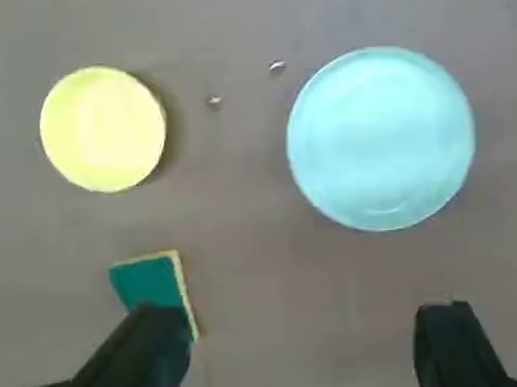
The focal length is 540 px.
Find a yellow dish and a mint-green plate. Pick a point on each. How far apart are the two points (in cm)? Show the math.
Yellow dish: at (104, 120), depth ≈ 53.7 cm
Mint-green plate: at (379, 132), depth ≈ 54.2 cm
Offset in the image plane ≈ 27.9 cm
Depth offset = 54.2 − 53.7 = 0.5 cm
Total distance = √(offset in the image plane² + depth offset²) = √(27.9² + 0.5²) = 27.9 cm
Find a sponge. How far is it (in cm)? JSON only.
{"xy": [146, 278], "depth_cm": 55.8}
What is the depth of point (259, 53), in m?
0.53
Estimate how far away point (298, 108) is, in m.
0.53
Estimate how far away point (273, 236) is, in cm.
56.5
